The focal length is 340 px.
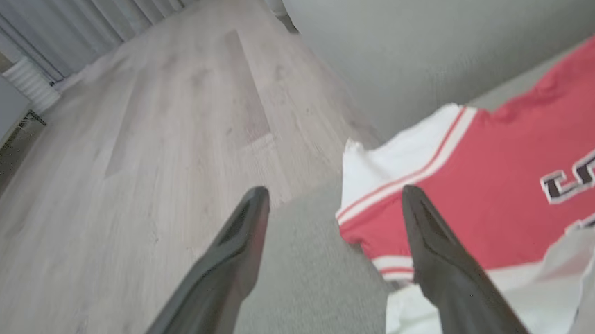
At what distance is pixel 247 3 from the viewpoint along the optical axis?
7.625ft

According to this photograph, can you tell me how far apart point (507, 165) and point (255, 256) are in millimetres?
226

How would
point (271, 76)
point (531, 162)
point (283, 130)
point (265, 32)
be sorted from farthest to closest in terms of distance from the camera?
point (265, 32) > point (271, 76) > point (283, 130) > point (531, 162)

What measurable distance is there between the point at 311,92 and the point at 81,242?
92.7 cm

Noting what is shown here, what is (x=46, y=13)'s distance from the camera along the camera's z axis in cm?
295.1

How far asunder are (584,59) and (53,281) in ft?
4.58

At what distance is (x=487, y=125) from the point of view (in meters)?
0.27

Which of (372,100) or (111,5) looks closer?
(372,100)

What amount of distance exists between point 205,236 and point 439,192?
0.78m

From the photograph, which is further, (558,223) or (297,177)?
(297,177)

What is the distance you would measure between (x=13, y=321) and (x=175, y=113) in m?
0.93

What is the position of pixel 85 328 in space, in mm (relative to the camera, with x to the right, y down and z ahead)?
(-543, 415, 901)

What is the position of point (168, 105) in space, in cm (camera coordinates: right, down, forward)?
(-60.7, -29.2, 167.7)

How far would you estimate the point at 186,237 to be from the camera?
0.96 m

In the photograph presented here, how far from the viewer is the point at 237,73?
5.205 feet

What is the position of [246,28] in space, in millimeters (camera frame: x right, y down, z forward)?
(-288, -793, 1973)

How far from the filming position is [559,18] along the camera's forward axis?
39.6 cm

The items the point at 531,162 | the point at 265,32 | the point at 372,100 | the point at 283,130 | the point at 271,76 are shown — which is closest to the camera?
the point at 531,162

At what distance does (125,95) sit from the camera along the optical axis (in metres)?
2.10

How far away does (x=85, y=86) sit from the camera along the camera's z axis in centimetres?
267.4

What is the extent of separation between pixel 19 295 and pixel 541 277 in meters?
1.48

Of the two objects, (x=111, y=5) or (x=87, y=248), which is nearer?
(x=87, y=248)

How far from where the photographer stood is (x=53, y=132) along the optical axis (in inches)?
88.16
